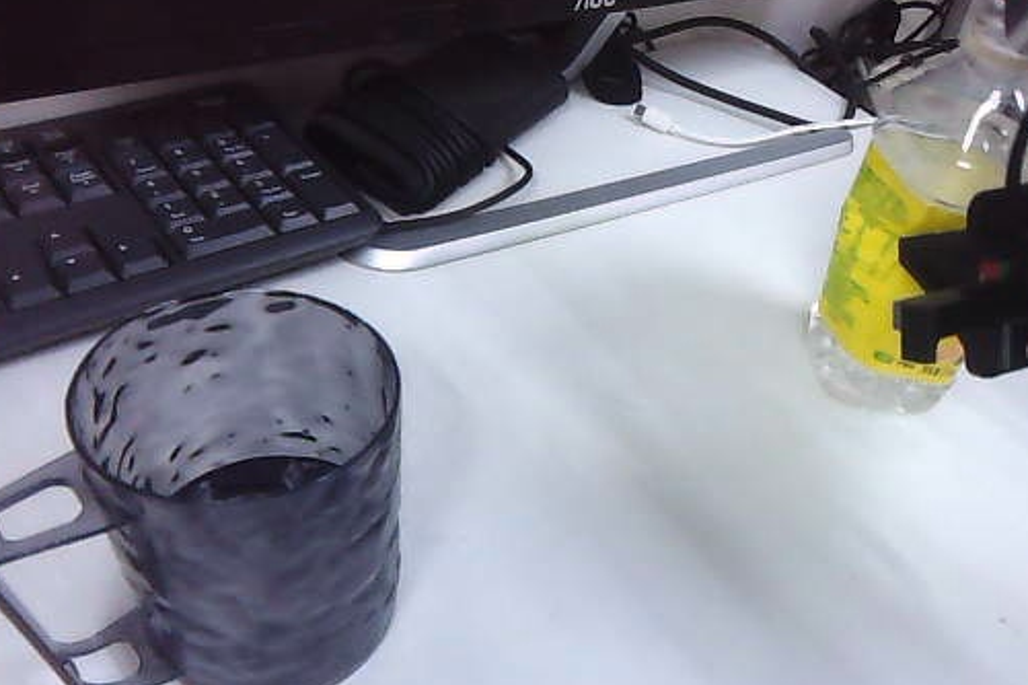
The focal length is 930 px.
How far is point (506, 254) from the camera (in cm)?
44.8
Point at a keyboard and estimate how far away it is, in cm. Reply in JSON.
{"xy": [120, 192], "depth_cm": 39.1}
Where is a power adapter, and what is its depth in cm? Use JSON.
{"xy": [434, 103], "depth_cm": 46.3}
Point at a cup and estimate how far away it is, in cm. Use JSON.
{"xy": [243, 502], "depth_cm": 21.0}
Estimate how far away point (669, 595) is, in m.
0.33
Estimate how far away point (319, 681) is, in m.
0.28
